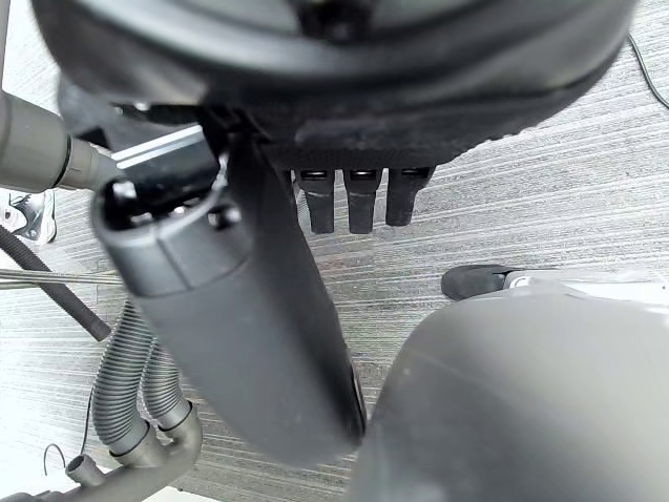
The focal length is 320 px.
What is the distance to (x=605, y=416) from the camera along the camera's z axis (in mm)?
110

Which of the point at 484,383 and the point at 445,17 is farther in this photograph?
the point at 484,383

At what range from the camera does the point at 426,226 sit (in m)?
0.604

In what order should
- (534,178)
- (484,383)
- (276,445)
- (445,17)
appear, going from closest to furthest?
(445,17) < (276,445) < (484,383) < (534,178)

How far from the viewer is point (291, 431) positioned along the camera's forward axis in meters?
0.071

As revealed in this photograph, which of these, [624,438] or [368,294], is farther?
[368,294]

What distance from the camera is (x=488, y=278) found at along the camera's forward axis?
0.502 metres

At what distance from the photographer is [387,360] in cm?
62.1

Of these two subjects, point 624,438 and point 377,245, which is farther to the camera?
point 377,245

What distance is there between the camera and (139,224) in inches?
1.90

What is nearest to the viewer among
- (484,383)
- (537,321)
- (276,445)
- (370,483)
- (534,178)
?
(276,445)

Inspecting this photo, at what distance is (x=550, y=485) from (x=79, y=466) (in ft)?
1.409

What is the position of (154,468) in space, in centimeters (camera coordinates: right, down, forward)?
(-21.2, 25.8, 37.2)

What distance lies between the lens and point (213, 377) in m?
0.061

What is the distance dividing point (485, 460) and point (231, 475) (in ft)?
2.792

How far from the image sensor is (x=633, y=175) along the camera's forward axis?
476 mm

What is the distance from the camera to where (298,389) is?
0.066m

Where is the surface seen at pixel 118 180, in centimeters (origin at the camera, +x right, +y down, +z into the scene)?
(-3.7, -1.2, 5.5)

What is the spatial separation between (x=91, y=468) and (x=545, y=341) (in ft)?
1.453

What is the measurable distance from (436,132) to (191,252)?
0.156 ft

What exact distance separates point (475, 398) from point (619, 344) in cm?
8.1

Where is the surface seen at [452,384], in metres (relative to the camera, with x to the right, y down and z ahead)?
(0.047, 0.053, 0.125)

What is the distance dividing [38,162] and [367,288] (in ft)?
1.691
